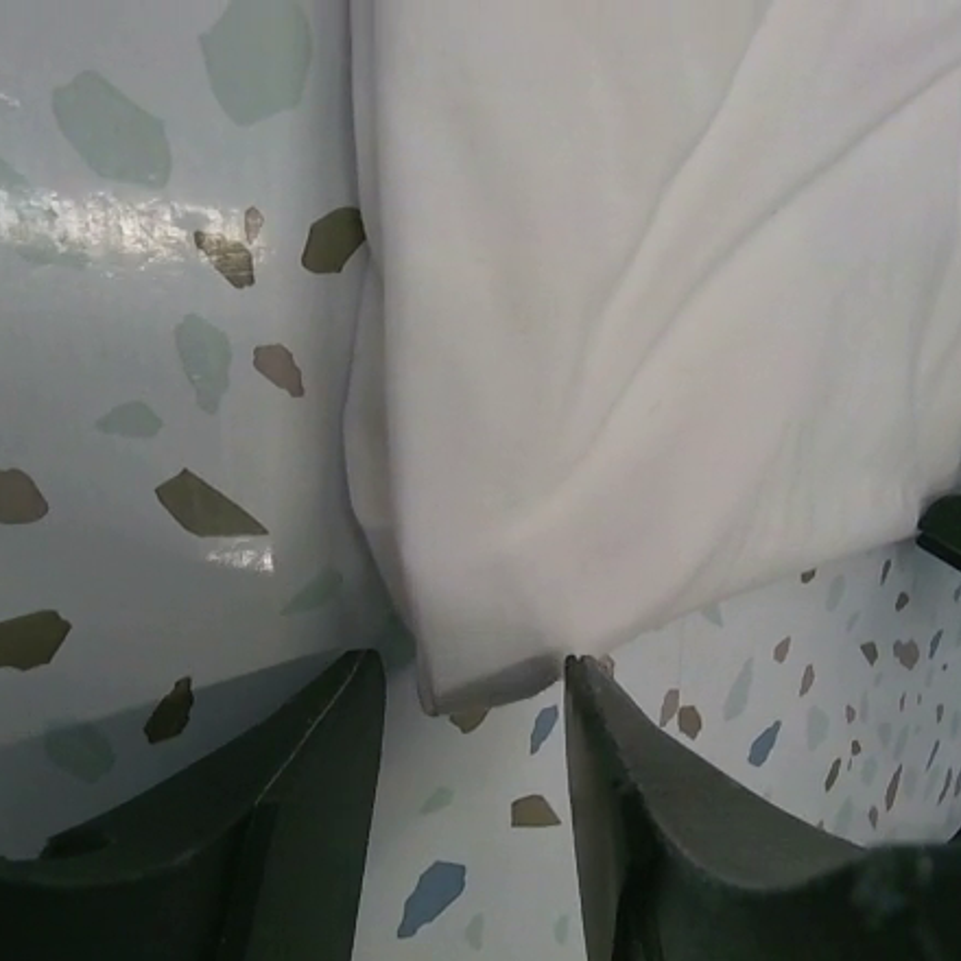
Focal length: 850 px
the white cloth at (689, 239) distance from lens = 17.3cm
gripper lateral delta to the white cloth = Right by 4.4cm
